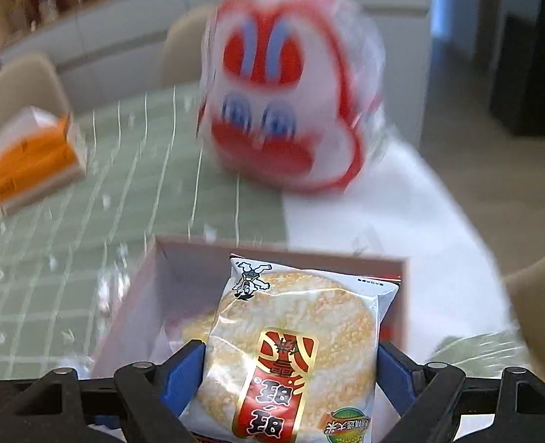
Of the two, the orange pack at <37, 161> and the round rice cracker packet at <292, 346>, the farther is the orange pack.
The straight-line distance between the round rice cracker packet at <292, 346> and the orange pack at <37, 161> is 20.1 in.
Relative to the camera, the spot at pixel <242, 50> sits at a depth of 12.6 in.
